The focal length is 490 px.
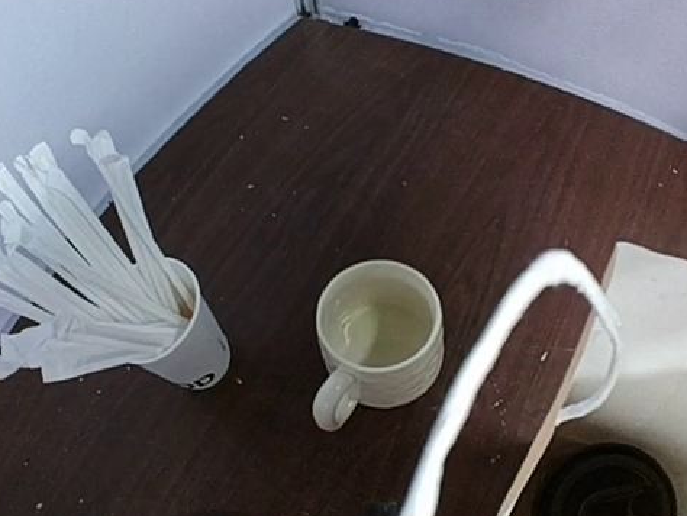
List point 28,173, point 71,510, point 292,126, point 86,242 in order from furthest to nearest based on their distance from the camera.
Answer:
point 292,126 > point 71,510 > point 86,242 > point 28,173

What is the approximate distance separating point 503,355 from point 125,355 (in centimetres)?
30.4

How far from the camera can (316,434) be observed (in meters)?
0.39

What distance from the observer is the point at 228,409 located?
412mm

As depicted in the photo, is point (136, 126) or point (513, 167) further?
point (136, 126)

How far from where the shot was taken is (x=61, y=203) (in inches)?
11.82

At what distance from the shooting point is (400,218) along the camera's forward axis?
496 mm

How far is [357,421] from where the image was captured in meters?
0.39

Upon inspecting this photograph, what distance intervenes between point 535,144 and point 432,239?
0.19 metres

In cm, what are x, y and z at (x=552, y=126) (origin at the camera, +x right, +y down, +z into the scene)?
(25.3, -16.2, 54.3)

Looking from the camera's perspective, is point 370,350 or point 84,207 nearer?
point 84,207

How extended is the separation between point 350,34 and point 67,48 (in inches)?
16.03

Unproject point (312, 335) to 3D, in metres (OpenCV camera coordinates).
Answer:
(-0.029, 0.070, 0.441)

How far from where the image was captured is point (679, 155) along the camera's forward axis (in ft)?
1.64

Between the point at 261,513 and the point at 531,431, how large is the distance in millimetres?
235

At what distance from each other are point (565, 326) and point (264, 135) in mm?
410

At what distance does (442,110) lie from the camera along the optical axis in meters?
0.57

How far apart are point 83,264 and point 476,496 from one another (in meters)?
0.35

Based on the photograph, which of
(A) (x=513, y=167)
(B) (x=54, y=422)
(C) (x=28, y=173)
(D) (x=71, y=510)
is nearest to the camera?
(C) (x=28, y=173)

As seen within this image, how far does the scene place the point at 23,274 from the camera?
25.6 centimetres

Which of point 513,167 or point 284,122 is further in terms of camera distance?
point 284,122

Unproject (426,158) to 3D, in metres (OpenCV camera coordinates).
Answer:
(0.092, -0.112, 0.534)

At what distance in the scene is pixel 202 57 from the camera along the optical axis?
637 mm
